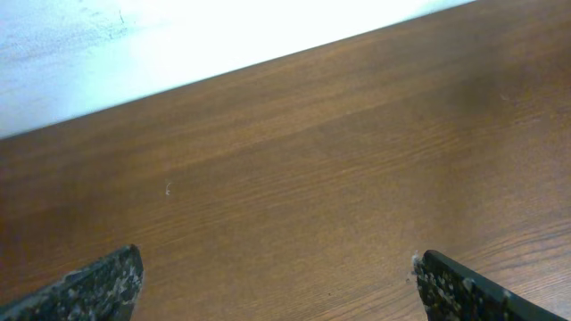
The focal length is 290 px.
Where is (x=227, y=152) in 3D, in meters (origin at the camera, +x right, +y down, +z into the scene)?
(-0.089, -0.012, 0.436)

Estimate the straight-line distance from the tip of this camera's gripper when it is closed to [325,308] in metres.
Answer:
0.291

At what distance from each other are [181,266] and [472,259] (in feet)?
1.205

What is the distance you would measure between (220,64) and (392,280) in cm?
41.0

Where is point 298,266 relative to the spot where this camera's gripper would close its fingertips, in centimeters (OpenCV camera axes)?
(1.7, 9.9, 27.1)

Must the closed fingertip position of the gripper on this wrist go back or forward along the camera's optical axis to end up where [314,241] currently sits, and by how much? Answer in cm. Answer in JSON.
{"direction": "forward", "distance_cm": 28.1}

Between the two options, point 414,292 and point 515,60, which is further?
point 515,60

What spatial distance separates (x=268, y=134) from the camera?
444 mm

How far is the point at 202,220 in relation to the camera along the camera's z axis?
0.398m

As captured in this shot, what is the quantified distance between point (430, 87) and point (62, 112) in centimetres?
59.8

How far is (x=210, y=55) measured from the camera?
1.507 ft

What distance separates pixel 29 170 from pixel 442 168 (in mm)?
623

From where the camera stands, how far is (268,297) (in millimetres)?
354

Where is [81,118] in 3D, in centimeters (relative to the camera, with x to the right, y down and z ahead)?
(-34.4, -7.2, 48.3)

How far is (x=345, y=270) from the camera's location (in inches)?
14.15

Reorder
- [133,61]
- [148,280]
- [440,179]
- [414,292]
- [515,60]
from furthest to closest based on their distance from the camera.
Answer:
[515,60] > [133,61] > [440,179] > [148,280] > [414,292]

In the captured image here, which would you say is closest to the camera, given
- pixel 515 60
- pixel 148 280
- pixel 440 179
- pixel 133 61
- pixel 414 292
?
pixel 414 292

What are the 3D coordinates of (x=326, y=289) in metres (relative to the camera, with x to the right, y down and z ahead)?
(0.049, 0.157, 0.353)

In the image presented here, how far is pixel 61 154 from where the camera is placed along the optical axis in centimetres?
45.8

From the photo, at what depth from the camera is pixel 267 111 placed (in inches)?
18.13

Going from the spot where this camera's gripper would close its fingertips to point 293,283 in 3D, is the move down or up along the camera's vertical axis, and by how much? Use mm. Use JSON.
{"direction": "down", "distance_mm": 118}

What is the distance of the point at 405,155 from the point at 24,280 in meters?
0.547

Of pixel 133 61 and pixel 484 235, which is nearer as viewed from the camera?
pixel 484 235

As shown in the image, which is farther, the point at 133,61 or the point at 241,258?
the point at 133,61

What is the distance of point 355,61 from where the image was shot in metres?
0.489

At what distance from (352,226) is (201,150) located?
0.248 m

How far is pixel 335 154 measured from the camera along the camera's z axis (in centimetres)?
42.3
